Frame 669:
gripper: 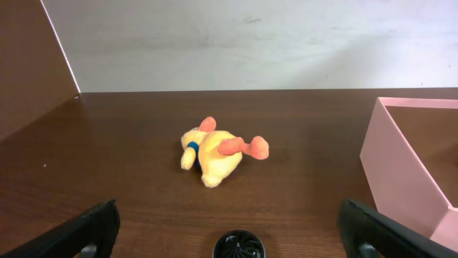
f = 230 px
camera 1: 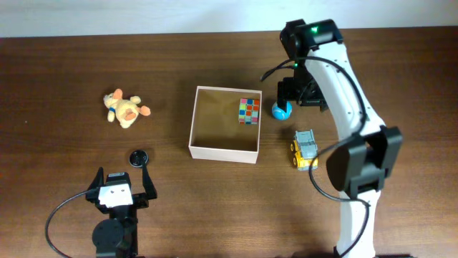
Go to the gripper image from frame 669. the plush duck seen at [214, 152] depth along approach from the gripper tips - 20 cm
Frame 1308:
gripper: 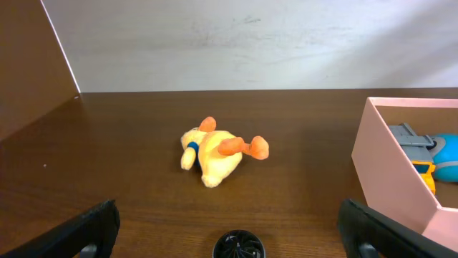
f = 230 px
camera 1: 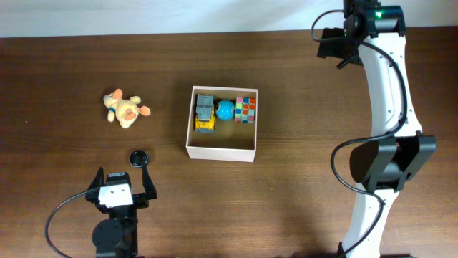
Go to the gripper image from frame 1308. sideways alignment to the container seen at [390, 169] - 17 cm to the right
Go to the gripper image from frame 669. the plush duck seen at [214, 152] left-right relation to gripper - left
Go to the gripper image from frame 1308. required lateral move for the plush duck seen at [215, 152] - left
